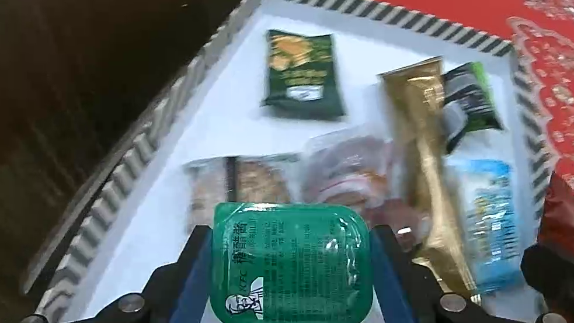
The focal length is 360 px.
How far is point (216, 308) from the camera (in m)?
0.103
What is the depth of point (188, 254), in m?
0.099
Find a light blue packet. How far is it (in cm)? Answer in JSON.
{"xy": [489, 225], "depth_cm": 16.6}
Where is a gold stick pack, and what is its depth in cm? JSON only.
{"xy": [425, 160], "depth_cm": 17.5}
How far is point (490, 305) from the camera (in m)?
0.155
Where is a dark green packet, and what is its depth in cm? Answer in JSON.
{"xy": [303, 76], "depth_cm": 24.2}
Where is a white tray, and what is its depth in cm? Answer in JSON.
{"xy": [285, 9], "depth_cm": 29.4}
